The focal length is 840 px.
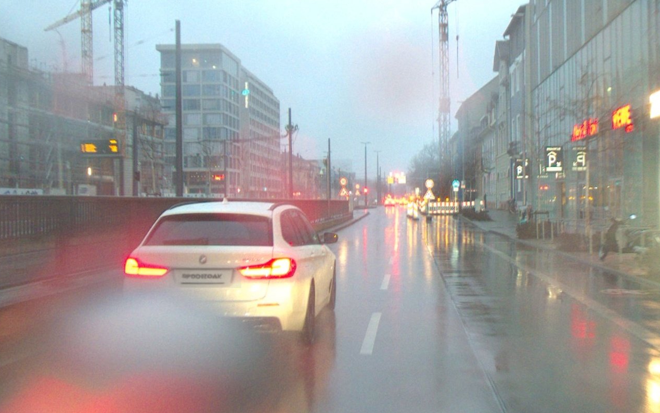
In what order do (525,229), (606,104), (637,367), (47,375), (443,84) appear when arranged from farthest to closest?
(443,84) → (525,229) → (606,104) → (637,367) → (47,375)

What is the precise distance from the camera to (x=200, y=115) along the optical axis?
23.9 ft

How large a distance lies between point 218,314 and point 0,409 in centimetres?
179

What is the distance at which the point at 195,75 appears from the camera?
7419 millimetres

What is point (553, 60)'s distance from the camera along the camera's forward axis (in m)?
52.8

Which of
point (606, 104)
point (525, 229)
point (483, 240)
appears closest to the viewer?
point (606, 104)

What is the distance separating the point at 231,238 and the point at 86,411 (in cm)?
178

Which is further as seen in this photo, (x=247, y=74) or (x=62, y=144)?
(x=62, y=144)

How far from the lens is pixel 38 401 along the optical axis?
7.01 m

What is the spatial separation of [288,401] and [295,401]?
5cm

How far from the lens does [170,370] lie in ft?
24.2

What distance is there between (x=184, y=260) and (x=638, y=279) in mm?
12226

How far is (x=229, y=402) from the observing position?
714cm

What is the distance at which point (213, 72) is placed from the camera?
727 centimetres

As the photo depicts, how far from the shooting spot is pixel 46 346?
292 inches

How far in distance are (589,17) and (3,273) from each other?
127 feet

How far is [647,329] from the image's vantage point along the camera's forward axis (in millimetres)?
10367

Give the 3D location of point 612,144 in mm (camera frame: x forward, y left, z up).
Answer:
(25966, -8941, 1861)

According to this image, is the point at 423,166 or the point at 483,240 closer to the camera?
the point at 423,166

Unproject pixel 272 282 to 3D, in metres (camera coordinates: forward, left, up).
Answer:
(7.38, 0.50, -0.63)

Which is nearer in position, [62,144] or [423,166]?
[62,144]

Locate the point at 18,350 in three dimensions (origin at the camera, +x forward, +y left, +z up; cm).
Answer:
(817, 291, -129)

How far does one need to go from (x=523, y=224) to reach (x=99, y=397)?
35247 mm
